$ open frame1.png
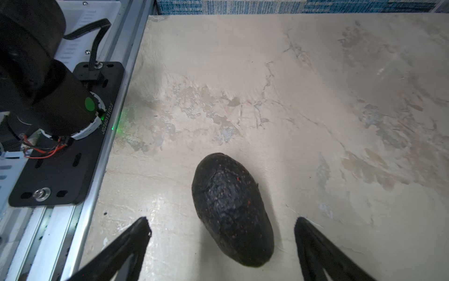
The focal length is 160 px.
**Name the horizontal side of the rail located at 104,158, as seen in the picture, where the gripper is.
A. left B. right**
B

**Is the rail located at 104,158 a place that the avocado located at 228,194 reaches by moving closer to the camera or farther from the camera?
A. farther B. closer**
A

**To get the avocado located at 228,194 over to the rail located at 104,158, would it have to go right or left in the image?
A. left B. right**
A

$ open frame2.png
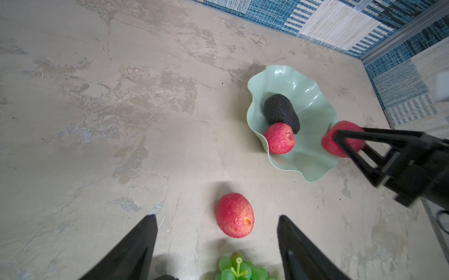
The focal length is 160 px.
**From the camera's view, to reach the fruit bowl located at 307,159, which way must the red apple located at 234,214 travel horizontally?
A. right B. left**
A

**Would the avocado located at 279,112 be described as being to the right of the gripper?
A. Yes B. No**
A

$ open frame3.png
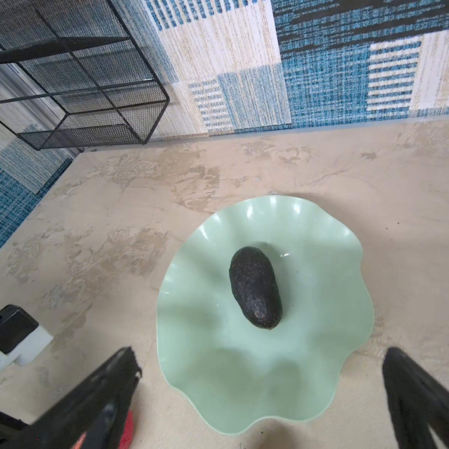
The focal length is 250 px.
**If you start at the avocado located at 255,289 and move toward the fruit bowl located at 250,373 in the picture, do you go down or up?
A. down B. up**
A

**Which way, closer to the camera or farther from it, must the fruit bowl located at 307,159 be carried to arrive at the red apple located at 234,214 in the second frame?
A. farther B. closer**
B

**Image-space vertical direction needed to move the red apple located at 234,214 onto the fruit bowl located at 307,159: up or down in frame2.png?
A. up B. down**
A

